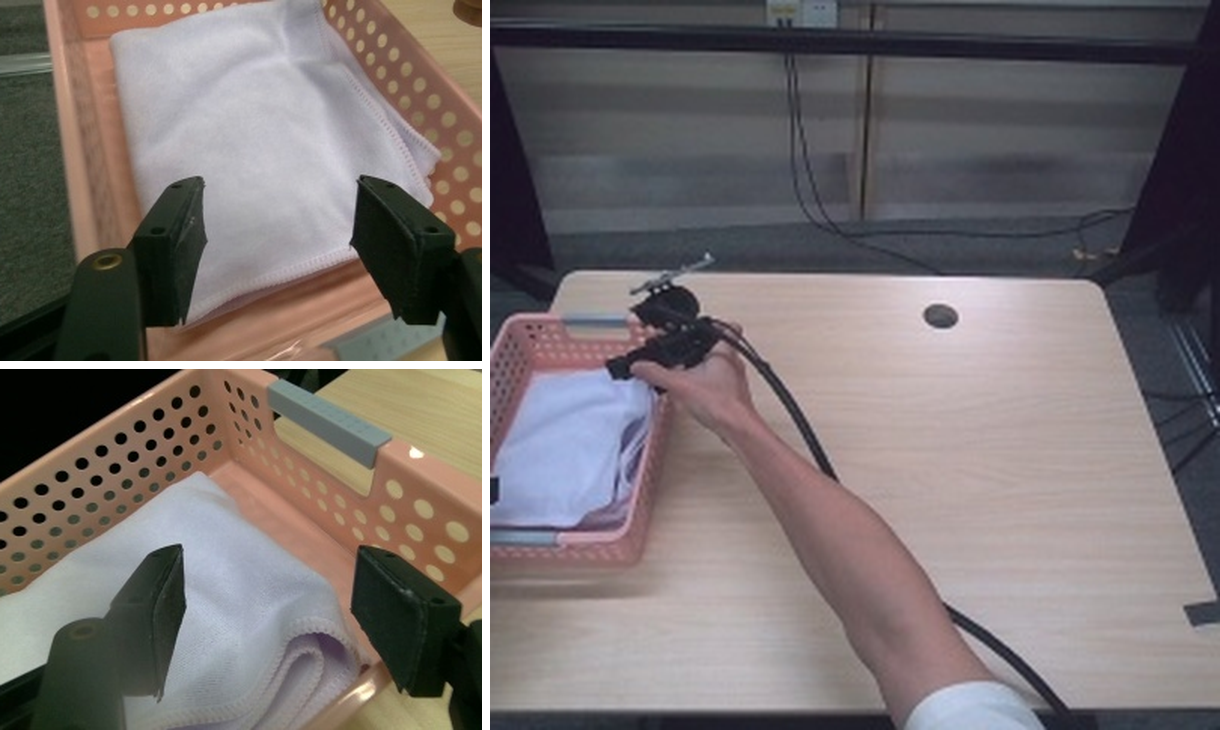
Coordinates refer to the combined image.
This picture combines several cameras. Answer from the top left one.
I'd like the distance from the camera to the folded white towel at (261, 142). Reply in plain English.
The depth at the folded white towel at (261, 142) is 0.205 m.
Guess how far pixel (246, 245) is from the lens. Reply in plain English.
The depth at pixel (246, 245) is 0.168 m.
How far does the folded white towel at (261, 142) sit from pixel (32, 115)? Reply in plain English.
Measured point to point, pixel (32, 115) and the folded white towel at (261, 142) are 1.142 m apart.
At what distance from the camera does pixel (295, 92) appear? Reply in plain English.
The estimated depth of pixel (295, 92) from the camera is 0.234 m.
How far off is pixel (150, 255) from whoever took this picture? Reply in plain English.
The distance from the camera to pixel (150, 255) is 0.071 m.
